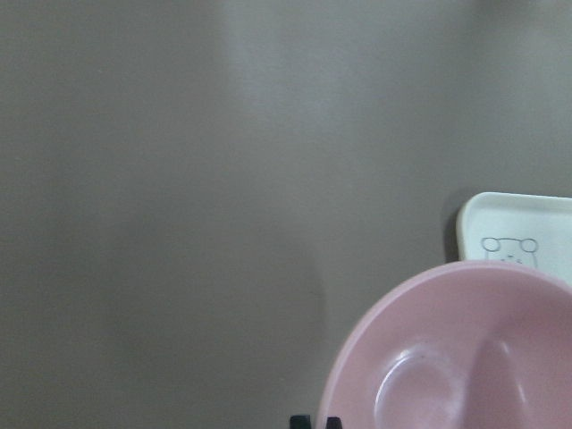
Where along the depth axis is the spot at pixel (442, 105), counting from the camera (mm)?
Around 369 millimetres.
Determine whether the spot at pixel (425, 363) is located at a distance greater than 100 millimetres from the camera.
Yes.
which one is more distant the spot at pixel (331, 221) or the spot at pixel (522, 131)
The spot at pixel (522, 131) is farther.
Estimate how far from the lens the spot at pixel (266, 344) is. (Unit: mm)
Roughly 266 millimetres from the viewpoint.
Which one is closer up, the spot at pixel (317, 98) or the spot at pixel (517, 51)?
The spot at pixel (317, 98) sits closer.
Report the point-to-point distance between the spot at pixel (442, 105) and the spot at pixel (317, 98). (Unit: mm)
Around 121 millimetres, point to point.
